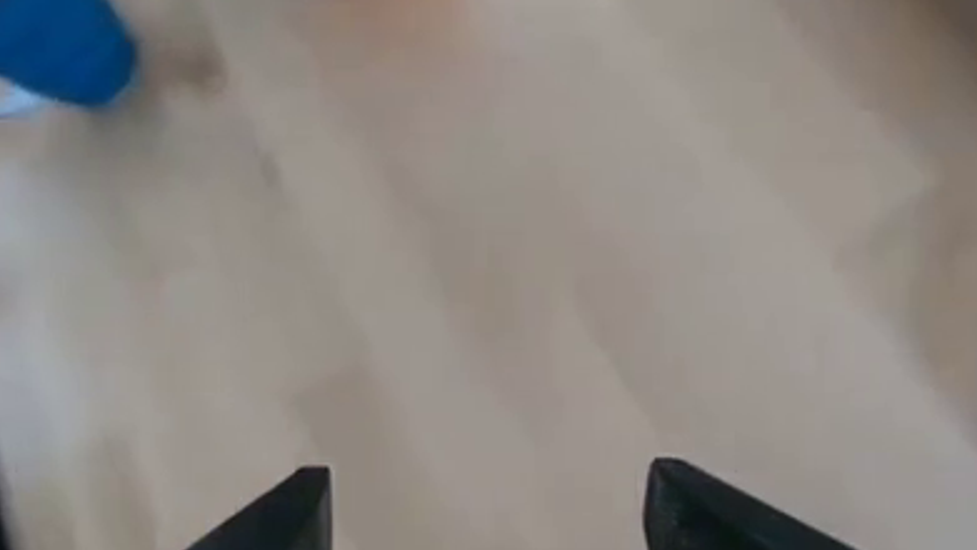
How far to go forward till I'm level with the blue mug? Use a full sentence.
Moving straight along its axis, the tool tip reaches the level of the blue mug after 365 millimetres.

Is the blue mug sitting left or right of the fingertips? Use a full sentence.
To bring the tool in line with the blue mug, nudge it left.

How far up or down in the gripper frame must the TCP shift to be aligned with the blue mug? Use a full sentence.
In the wrist view, the vertical jog that puts the tool tip in line with the blue mug is 81 millimetres up.

